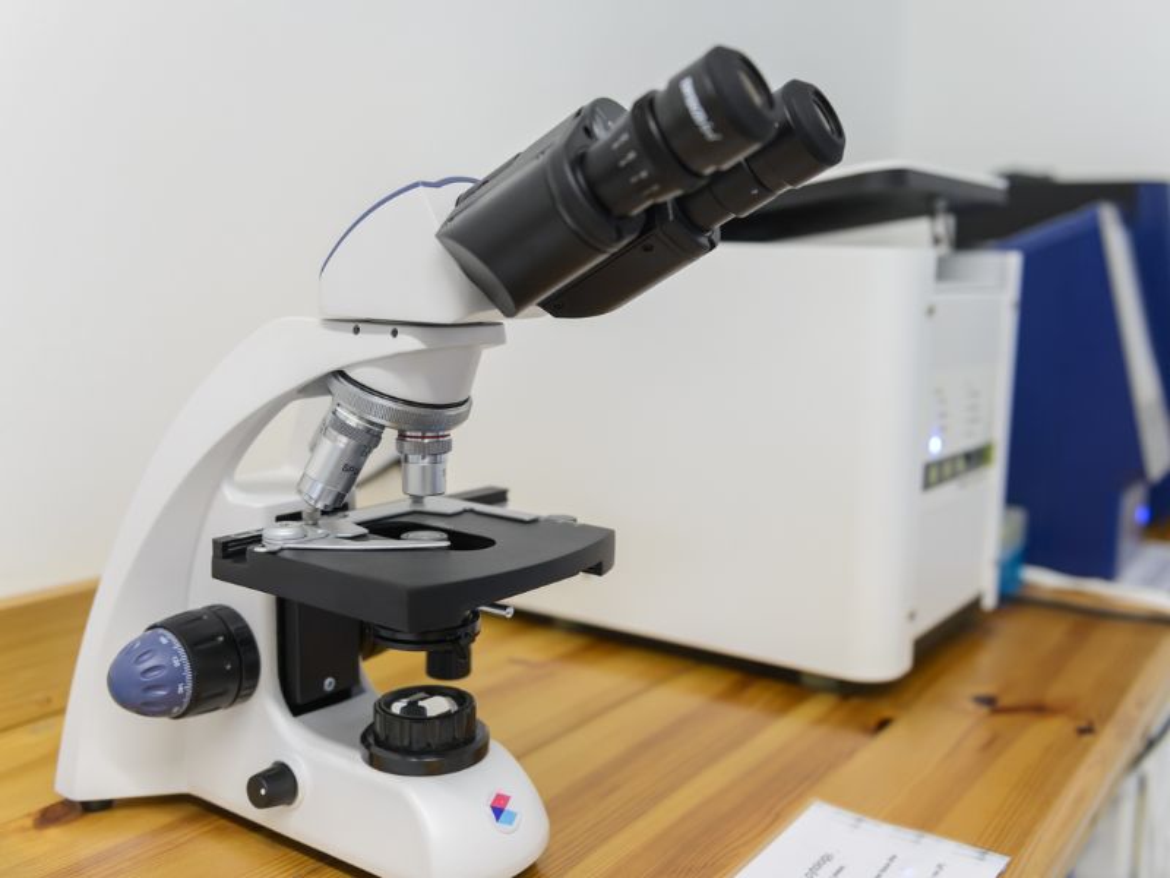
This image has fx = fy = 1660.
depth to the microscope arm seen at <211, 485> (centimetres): 67.0
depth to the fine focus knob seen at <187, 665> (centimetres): 63.2
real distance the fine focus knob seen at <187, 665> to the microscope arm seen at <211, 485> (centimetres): 7.8
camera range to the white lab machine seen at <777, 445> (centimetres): 83.0
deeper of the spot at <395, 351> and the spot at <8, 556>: spot at <8, 556>
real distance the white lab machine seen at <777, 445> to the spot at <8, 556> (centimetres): 37.2
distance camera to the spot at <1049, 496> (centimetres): 108.4
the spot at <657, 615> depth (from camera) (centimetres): 87.9
